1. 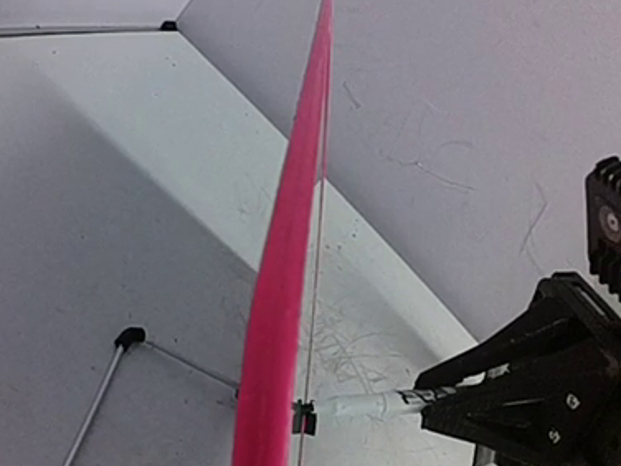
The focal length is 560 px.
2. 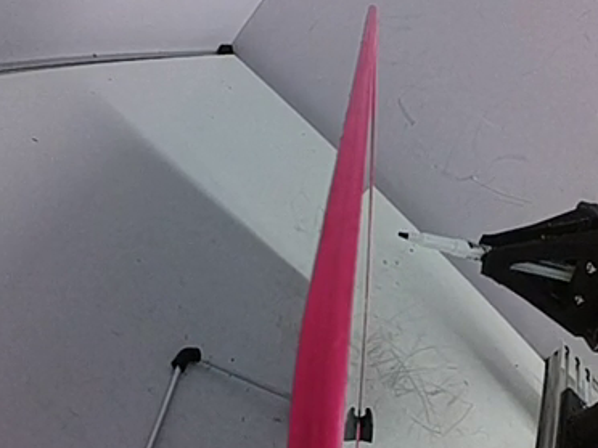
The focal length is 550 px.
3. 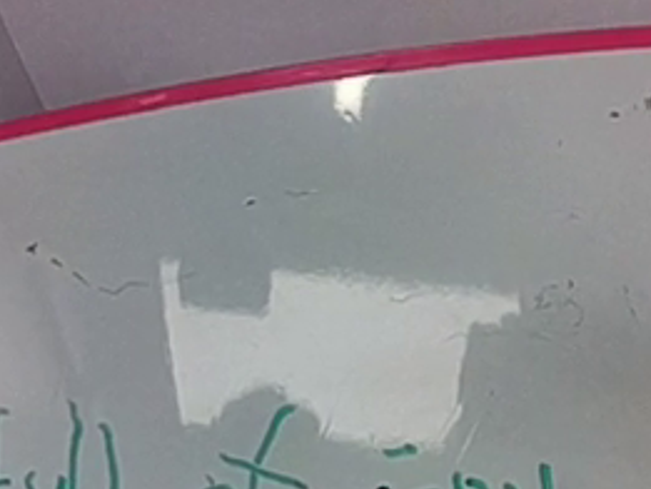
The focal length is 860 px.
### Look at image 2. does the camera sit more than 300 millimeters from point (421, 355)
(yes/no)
yes

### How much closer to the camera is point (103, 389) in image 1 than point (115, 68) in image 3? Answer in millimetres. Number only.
487

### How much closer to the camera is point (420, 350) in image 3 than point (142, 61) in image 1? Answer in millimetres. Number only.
474

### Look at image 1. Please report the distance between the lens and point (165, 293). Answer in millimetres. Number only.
458

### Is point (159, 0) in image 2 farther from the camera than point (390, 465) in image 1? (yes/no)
yes

